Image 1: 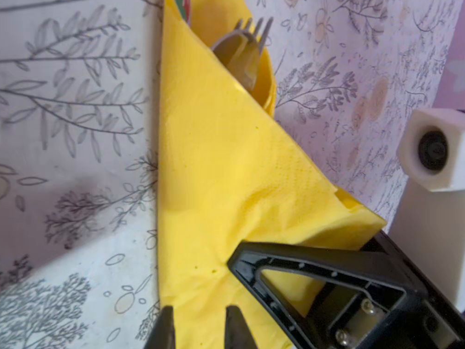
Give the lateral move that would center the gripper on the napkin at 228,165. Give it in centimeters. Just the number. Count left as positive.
-1.1
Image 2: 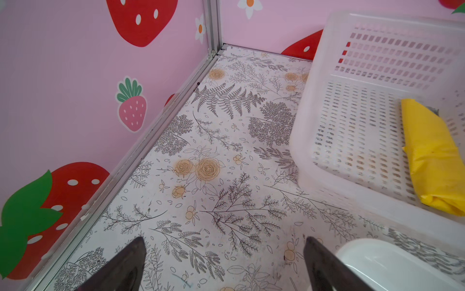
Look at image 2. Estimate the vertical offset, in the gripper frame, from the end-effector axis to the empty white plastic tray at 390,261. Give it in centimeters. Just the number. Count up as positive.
-5.9
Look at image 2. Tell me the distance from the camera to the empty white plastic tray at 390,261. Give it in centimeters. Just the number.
14.6
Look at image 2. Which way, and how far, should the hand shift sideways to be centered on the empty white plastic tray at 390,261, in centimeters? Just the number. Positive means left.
-14.9
